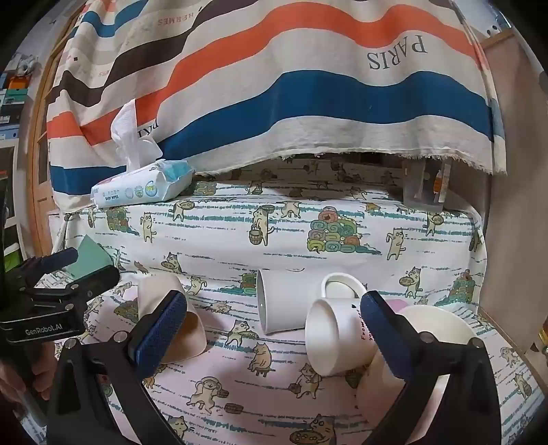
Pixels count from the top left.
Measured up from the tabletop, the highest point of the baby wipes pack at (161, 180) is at 20.9 centimeters.
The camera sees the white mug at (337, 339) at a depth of 14.8 centimeters.
